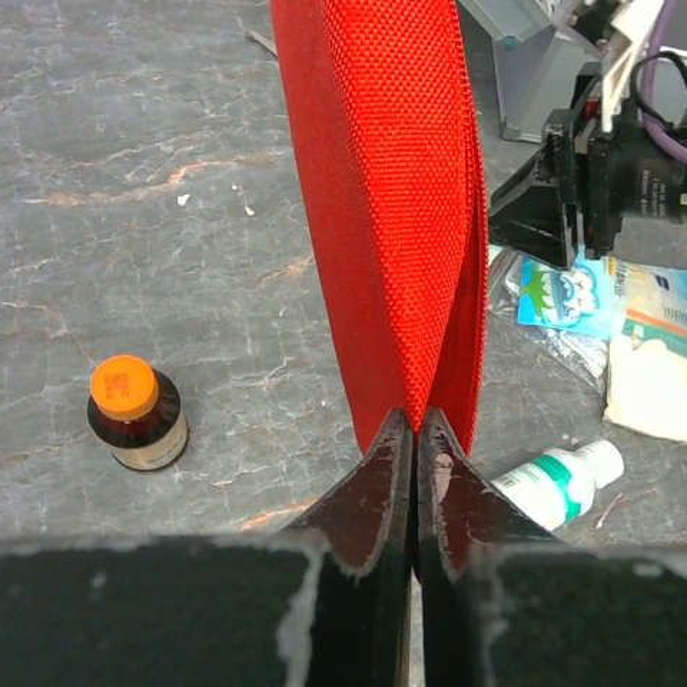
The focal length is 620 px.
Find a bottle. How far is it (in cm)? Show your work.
Position in the image: (551, 485)
Edge pixels: (548, 452), (582, 513)
Size in the image = sqrt((582 - 548)^2 + (513 - 452)^2) = 70 px
Physical size: about 4.3 cm
Distance from the camera = focal length * physical size / size in the image = 620 * 4.3 / 70 = 38.1 cm
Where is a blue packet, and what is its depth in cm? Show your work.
Position in the image: (568, 299)
Edge pixels: (520, 291), (615, 301)
Size in the image = sqrt((615 - 520)^2 + (301 - 291)^2) = 96 px
Physical size: about 7.7 cm
Distance from the camera = focal length * physical size / size in the image = 620 * 7.7 / 96 = 49.7 cm
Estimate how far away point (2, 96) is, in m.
0.445
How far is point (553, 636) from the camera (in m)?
0.030
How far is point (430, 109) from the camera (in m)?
0.129
